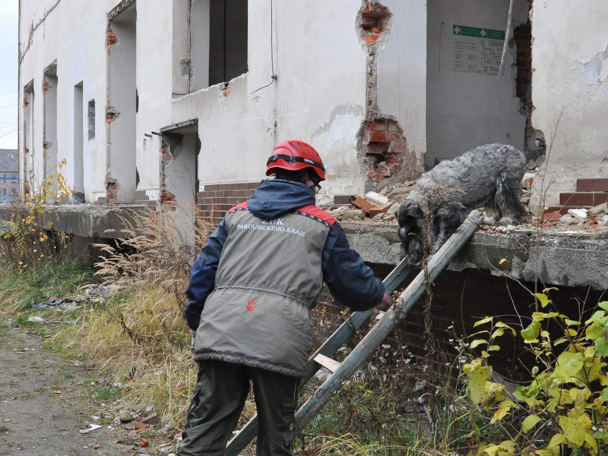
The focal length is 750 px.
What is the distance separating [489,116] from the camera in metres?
7.36

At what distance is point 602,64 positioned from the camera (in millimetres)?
4395

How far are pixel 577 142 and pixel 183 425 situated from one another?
124 inches

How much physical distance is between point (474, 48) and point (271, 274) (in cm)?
477

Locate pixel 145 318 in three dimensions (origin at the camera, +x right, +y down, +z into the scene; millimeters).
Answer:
(-1503, 852, 7052)

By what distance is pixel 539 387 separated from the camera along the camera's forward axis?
9.69 feet

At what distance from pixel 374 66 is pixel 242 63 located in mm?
7082

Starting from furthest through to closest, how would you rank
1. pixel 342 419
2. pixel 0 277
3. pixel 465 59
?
pixel 0 277 → pixel 465 59 → pixel 342 419

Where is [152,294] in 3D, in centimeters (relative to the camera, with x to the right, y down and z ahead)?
(-151, 66, 740)

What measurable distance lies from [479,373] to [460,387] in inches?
68.2

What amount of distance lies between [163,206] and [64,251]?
2.98 m

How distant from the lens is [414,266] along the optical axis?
414 centimetres

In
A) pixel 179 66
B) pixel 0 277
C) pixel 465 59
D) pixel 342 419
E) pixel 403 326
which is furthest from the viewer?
pixel 0 277

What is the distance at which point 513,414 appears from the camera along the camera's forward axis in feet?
13.7

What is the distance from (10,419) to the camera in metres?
5.50

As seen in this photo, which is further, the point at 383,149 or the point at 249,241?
the point at 383,149

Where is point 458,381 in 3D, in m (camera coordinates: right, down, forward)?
(0.85, 0.85, 4.20)

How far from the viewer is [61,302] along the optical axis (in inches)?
386

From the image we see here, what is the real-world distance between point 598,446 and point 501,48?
5.25 meters

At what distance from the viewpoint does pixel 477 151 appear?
4.89 m

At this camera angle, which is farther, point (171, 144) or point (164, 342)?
point (171, 144)

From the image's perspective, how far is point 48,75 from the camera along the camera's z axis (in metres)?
16.0

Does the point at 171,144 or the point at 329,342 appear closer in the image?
the point at 329,342
